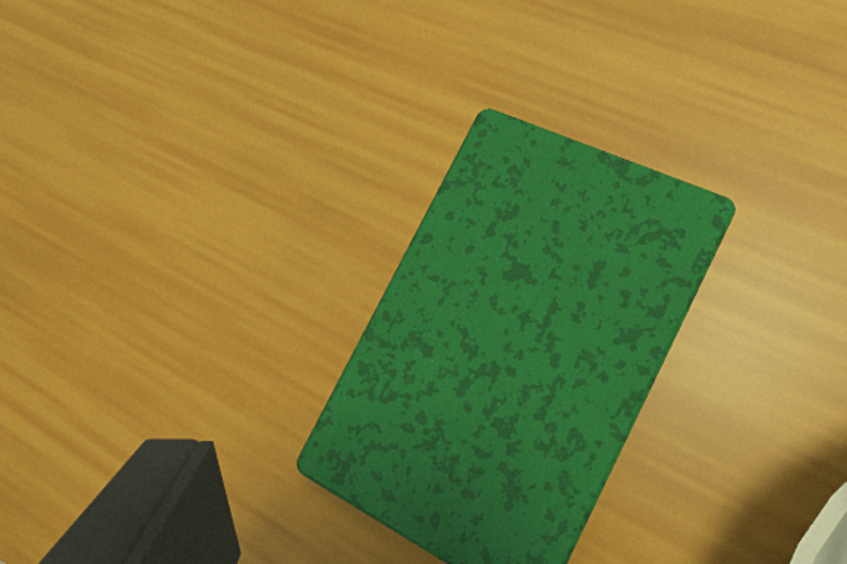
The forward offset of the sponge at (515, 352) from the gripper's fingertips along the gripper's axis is 4.2 cm.
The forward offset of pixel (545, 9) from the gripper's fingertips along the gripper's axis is 12.2 cm.
